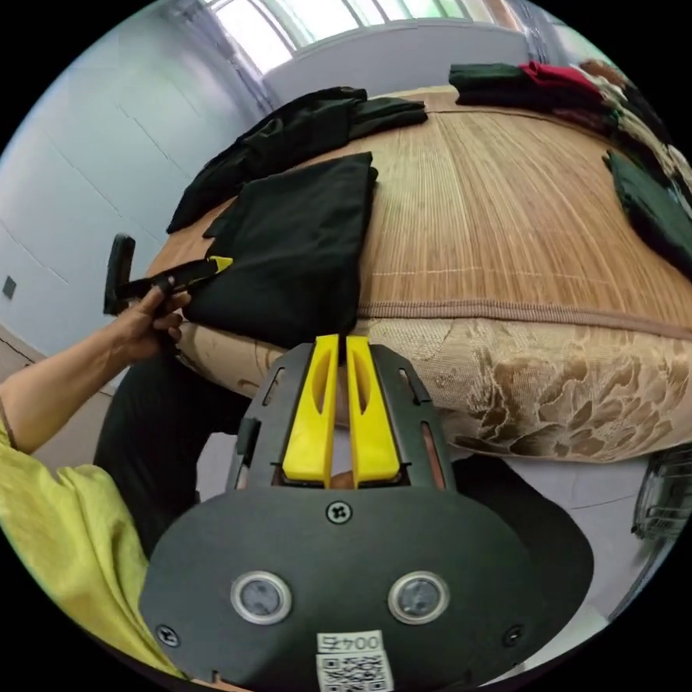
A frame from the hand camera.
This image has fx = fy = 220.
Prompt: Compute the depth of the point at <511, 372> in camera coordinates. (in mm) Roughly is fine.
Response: 164 millimetres

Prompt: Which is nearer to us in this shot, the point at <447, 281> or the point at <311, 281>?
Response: the point at <447, 281>

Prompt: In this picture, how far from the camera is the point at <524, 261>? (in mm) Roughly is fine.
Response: 185 millimetres

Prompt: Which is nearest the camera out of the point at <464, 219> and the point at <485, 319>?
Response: the point at <485, 319>

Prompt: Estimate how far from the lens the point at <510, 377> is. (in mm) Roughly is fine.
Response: 164 millimetres

